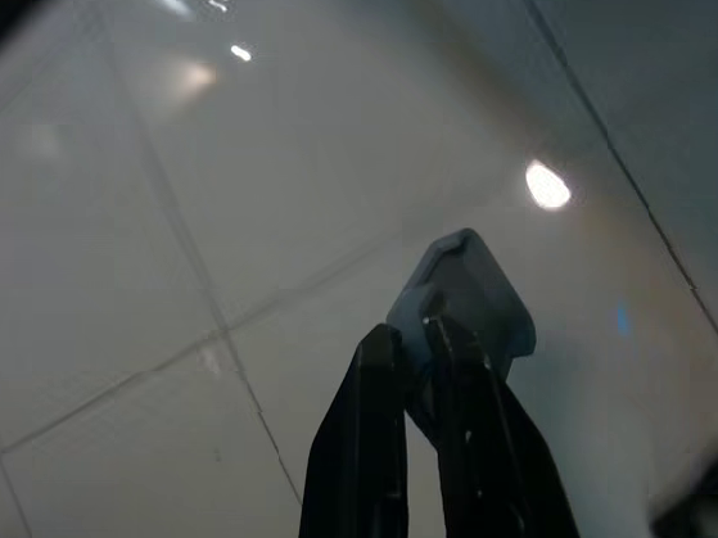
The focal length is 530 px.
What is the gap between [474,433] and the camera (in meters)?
0.078

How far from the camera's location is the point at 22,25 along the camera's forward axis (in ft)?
2.897

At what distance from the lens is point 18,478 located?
92.5cm

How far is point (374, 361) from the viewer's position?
96mm

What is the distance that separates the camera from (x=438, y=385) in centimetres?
9.3

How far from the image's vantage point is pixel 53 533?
35.44 inches

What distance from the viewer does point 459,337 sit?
0.326ft

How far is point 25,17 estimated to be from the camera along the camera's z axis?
2.886ft

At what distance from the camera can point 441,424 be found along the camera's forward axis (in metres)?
0.086
